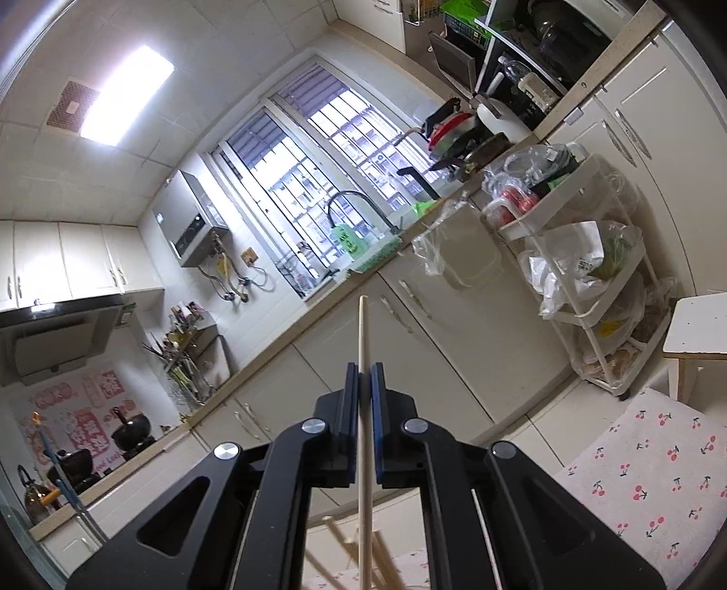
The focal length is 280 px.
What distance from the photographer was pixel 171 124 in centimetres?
116.1

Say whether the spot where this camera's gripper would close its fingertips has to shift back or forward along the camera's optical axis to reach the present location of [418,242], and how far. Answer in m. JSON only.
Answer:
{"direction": "forward", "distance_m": 0.607}

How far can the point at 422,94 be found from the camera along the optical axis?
1218 millimetres

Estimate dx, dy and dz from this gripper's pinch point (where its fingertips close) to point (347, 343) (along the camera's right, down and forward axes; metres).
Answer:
(-0.056, 0.091, 0.758)

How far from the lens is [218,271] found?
1.507m

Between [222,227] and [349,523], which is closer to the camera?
[349,523]

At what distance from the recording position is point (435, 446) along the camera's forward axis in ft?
0.216

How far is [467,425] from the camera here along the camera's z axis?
870 millimetres

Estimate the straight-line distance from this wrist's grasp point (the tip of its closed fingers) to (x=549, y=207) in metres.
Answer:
0.613

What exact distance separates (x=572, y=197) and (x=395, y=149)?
3.805ft

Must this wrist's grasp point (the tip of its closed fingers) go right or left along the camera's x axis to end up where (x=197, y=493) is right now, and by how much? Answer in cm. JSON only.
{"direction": "left", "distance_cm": 4.2}

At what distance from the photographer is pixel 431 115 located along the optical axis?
1008mm

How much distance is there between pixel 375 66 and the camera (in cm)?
124.1

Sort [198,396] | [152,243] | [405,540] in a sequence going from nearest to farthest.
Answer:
[405,540]
[198,396]
[152,243]

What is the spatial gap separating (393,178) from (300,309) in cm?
87.0

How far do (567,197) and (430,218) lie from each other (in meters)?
0.410

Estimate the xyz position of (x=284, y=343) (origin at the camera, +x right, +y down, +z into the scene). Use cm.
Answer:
(-27.5, 13.5, 92.2)

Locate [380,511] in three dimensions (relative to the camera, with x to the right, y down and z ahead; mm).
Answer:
(61, 850, 913)

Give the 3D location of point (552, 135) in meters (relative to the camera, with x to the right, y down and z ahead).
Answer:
(0.607, -0.545, 0.626)

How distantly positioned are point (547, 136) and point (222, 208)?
170.7 centimetres

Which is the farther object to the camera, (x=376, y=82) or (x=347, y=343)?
(x=376, y=82)

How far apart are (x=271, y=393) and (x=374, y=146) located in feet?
4.616

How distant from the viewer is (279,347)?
36.48 inches

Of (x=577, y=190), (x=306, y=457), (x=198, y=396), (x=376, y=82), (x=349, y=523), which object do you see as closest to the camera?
(x=306, y=457)

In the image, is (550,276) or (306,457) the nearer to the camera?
(306,457)

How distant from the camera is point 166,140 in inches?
48.86

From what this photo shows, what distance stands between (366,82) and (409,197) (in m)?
0.810
